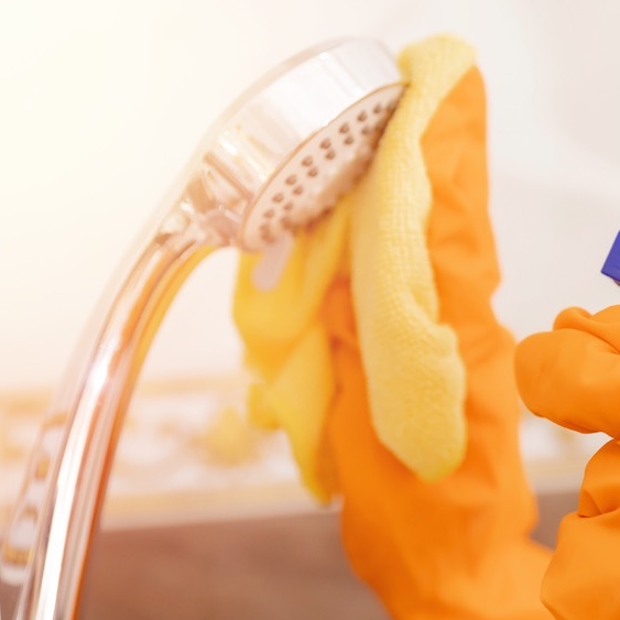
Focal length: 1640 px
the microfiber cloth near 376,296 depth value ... 60.8 cm
